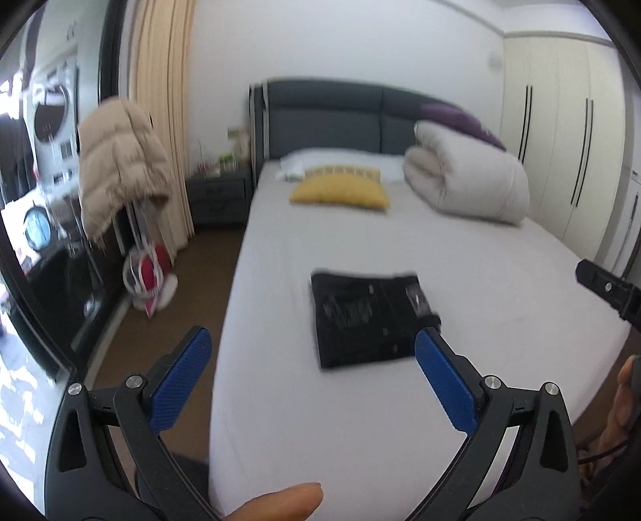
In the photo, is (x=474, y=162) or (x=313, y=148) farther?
(x=313, y=148)

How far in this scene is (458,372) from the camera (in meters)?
0.068

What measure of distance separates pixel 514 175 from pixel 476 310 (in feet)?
2.327

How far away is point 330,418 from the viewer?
1.020 ft

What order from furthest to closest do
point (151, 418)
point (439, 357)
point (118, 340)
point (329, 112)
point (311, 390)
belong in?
point (329, 112)
point (118, 340)
point (311, 390)
point (439, 357)
point (151, 418)

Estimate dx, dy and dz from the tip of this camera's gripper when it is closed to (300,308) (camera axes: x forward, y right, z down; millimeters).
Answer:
(383, -33, 63)

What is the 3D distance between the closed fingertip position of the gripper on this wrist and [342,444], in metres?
0.265

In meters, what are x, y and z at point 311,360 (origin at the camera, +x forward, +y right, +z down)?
(0.403, -0.008, 0.170)

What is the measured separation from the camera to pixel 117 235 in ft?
3.615

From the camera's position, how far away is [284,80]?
1379 mm

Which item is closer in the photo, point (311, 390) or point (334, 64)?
point (311, 390)

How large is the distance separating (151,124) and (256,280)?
3.296ft

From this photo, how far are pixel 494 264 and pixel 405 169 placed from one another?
2.979 ft

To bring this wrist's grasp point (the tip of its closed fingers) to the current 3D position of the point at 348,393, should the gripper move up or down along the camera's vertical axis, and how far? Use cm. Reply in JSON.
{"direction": "down", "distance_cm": 17.2}

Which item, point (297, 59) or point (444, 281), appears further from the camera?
point (297, 59)

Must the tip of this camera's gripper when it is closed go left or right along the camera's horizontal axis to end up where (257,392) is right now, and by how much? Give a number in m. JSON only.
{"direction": "left", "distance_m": 0.092}

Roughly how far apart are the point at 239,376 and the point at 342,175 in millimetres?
887

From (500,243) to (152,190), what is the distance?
1510mm

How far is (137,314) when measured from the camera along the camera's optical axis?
1.169 meters

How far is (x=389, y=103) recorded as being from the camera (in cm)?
142.0

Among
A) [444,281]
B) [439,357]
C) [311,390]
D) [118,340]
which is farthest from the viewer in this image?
[118,340]

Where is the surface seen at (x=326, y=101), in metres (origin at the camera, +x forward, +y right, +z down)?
(1.440, 0.067, -1.095)

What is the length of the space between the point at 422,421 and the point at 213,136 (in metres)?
2.029

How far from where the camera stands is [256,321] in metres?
0.475

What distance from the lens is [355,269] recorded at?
632 mm

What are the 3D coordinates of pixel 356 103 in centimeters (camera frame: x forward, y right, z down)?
(143.5, 27.7, -108.8)

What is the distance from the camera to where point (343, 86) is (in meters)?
1.376
